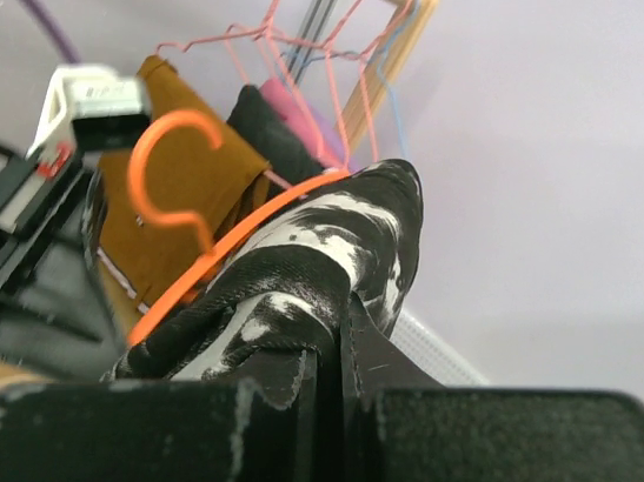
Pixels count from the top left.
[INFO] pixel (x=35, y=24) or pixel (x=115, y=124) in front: pixel (x=115, y=124)
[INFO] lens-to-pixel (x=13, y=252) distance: 21.8 centimeters
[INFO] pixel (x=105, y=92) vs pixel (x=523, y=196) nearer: pixel (x=105, y=92)
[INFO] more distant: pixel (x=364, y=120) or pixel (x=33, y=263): pixel (x=364, y=120)
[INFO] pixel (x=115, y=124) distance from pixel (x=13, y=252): 8.8 centimeters
